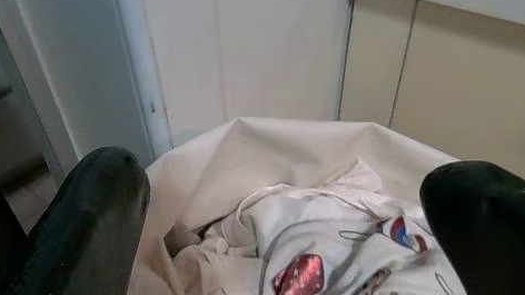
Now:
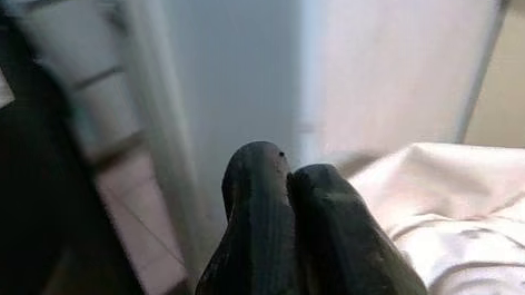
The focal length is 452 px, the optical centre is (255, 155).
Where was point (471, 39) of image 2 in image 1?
[321, 31]
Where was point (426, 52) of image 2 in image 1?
[272, 43]
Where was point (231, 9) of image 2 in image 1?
[70, 4]
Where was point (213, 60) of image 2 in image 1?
[68, 52]
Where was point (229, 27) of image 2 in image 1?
[72, 20]
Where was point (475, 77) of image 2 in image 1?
[336, 66]
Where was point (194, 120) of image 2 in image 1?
[68, 110]
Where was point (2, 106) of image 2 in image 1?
out of view
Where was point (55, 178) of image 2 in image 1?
out of view
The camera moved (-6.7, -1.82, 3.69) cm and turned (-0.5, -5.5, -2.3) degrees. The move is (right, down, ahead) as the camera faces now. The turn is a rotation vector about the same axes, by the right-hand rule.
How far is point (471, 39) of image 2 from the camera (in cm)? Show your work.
In image 1: (321, 31)
Lens distortion: small
Corrected for the turn = (321, 31) rotated by (0.5, 5.5, 2.3) degrees = (371, 28)
Disparity in x = 371 - 471 = -100 px
Pixels from centre = 371 - 255 = 116 px
Depth = (focal length · move right - pixels from centre · move ahead) / disparity = (452 · (-6.7) - 116 · 3.69) / (-100) = (-3028.4 - 428.04) / (-100) = -3456.44 / (-100) = 34.6 cm
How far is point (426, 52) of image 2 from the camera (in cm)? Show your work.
In image 1: (272, 43)
Lens distortion: small
Corrected for the turn = (272, 43) rotated by (0.5, 5.5, 2.3) degrees = (320, 39)
Disparity in x = 320 - 426 = -106 px
Pixels from centre = 320 - 255 = 65 px
Depth = (focal length · move right - pixels from centre · move ahead) / disparity = (452 · (-6.7) - 65 · 3.69) / (-106) = (-3028.4 - 239.85) / (-106) = -3268.25 / (-106) = 30.8 cm
